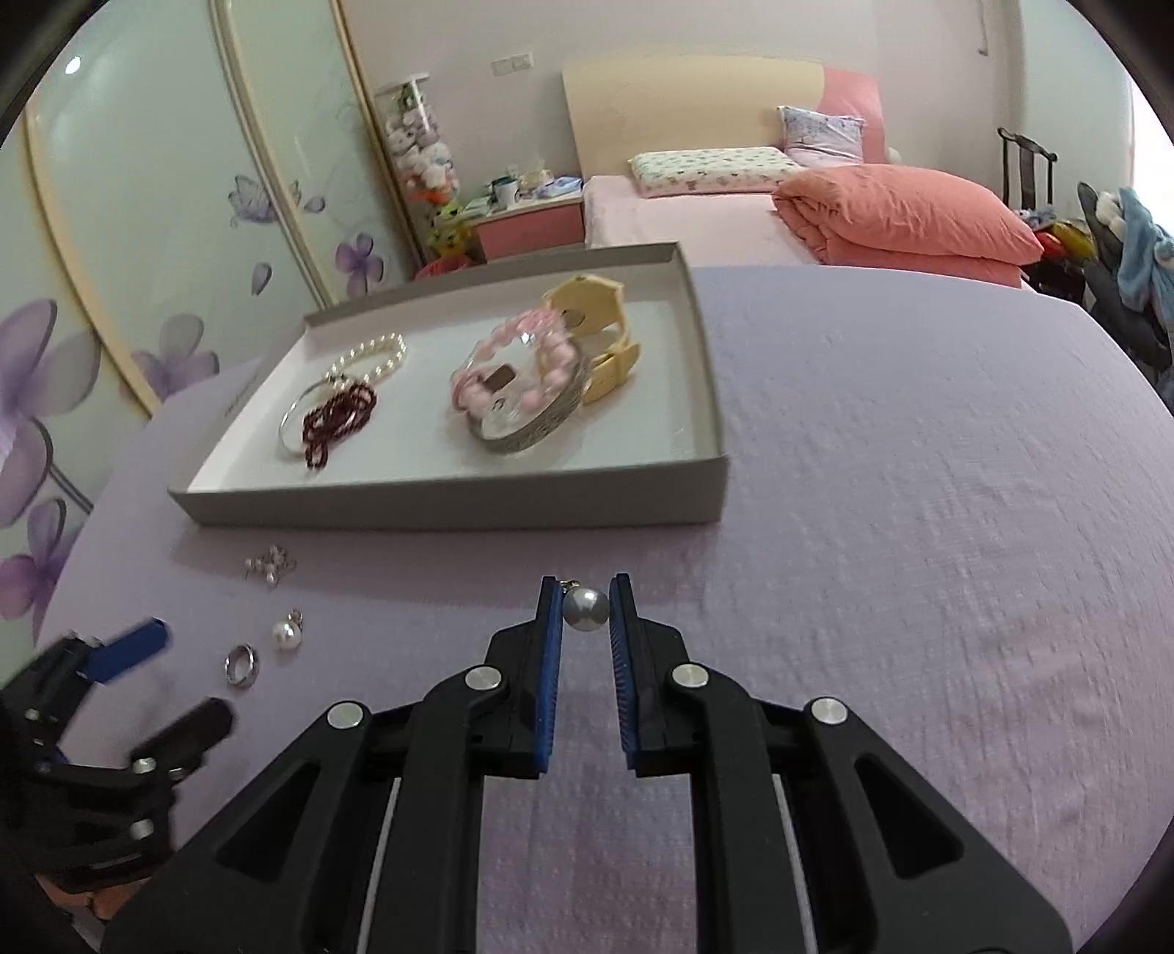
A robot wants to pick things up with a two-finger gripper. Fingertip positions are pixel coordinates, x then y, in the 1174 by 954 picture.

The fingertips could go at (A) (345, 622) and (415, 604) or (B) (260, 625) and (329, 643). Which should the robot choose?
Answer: B

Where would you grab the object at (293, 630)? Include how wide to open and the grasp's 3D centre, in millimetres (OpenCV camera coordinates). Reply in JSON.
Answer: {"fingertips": [[266, 640], [319, 627]], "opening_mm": 34, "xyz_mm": [-128, 68, 157]}

